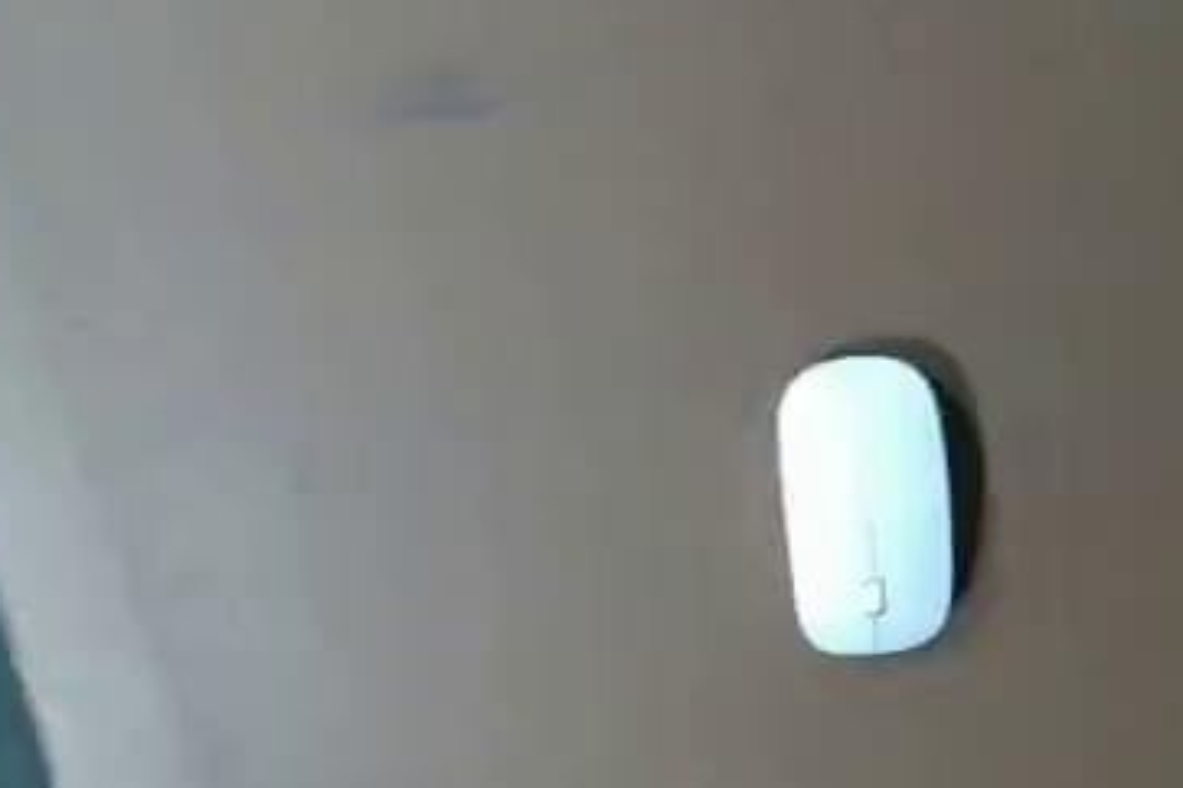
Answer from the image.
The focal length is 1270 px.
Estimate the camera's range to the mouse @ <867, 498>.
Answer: From the viewpoint of this photo, the mouse @ <867, 498> is 17.8 in away.
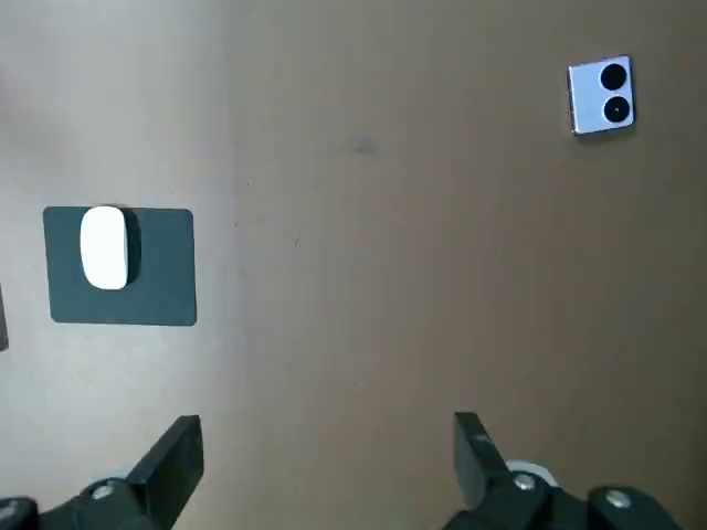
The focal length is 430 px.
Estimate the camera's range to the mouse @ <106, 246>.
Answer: From the viewpoint of this photo, the mouse @ <106, 246> is 22.5 in away.
